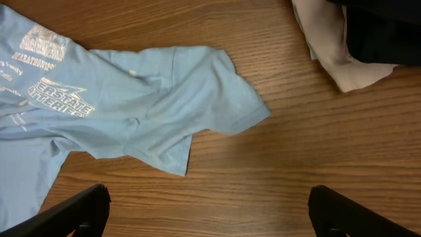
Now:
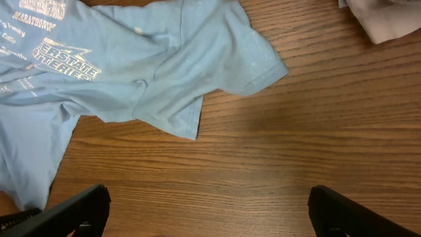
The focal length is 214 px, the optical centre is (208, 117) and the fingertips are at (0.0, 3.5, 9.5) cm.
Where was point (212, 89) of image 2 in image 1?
[201, 129]
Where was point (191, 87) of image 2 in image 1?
[181, 126]
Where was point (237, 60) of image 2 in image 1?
[224, 102]
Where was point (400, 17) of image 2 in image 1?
[361, 72]
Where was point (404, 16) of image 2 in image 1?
[364, 72]
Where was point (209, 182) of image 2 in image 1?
[198, 218]
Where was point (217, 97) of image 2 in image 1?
[205, 135]
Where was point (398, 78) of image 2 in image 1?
[366, 121]
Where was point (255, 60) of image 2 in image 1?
[240, 102]
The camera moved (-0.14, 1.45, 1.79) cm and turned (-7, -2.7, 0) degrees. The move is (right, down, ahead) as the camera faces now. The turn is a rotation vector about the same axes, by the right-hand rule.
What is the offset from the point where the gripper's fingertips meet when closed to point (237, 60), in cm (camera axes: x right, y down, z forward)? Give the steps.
In image 1: (224, 102)
Lens distortion: small
Corrected for the turn = (224, 102) rotated by (7, 2.7, 0) degrees = (235, 75)
Disparity in y = 75 - 60 = 15 px
Pixels from centre = 75 - 117 = -42 px
Depth = (focal length × move down - pixels from centre × move ahead) / disparity = (214 × 1.45 - (-42) × 1.79) / 15 = (310.3 - (-75.18)) / 15 = 385.48 / 15 = 25.7 cm
Right of the camera = (x - centre x) × depth / focal length = (237 - 208) × 25.7 / 214 = 3.5 cm
Down from the camera = (y - centre y) × depth / focal length = (60 - 117) × 25.7 / 214 = -6.8 cm
Offset = (right, down, depth) - fingertips = (3.5, -6.8, 25.7) - (0.0, 3.5, 9.5) = (3.5, -10.3, 16.2) cm
Would closing now pinch that exact spot? no
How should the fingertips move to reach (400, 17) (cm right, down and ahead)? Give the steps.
In image 1: (361, 72)
Lens distortion: small
Corrected for the turn = (361, 72) rotated by (7, 2.7, 0) degrees = (383, 42)
Disparity in y = 42 - 17 = 25 px
Pixels from centre = 42 - 117 = -75 px
Depth = (focal length × move down - pixels from centre × move ahead) / disparity = (214 × 1.45 - (-75) × 1.79) / 25 = (310.3 - (-134.25)) / 25 = 444.55 / 25 = 17.8 cm
Right of the camera ≈ 16.2 cm
Down from the camera ≈ -8.4 cm
Offset = (right, down, depth) - fingertips = (16.2, -8.4, 17.8) - (0.0, 3.5, 9.5) = (16.2, -11.9, 8.3) cm
Would closing now pinch that exact spot? no
